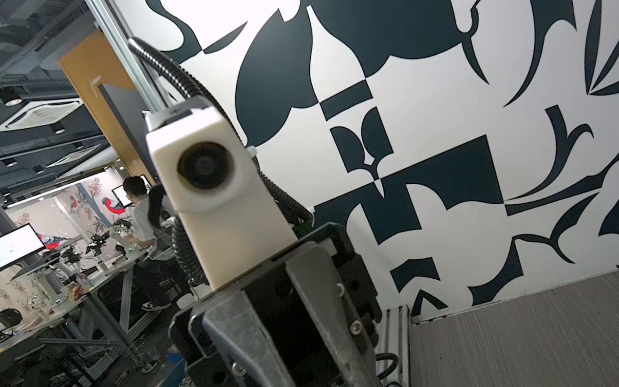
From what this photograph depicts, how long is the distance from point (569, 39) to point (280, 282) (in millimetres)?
609

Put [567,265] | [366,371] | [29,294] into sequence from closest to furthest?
[366,371] → [567,265] → [29,294]

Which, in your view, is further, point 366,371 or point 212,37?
point 212,37

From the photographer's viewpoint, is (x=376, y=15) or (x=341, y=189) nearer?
(x=376, y=15)

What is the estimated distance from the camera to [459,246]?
65.0 cm

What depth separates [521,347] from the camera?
479mm

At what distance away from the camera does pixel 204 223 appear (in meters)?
0.161

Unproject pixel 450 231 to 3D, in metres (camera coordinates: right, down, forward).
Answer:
(0.294, 0.076, 0.645)

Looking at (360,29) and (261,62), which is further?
(261,62)

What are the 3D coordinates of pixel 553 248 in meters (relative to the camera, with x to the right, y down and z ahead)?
(0.491, 0.103, 0.598)

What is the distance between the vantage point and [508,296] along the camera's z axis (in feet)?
2.131

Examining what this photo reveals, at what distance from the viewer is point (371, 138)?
627 millimetres

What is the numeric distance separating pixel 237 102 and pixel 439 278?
541 mm

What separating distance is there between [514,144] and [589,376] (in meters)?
0.363

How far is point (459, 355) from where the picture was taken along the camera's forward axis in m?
0.528

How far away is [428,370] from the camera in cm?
53.1

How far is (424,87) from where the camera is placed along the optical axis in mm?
576

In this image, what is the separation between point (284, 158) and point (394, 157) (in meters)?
0.220

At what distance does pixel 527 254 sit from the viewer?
0.616 meters

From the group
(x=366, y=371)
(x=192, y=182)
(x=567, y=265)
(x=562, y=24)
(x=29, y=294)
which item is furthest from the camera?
(x=29, y=294)

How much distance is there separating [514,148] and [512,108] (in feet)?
0.224

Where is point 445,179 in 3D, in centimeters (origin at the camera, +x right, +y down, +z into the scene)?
(26.6, -2.4, 61.7)

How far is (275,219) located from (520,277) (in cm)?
66.9
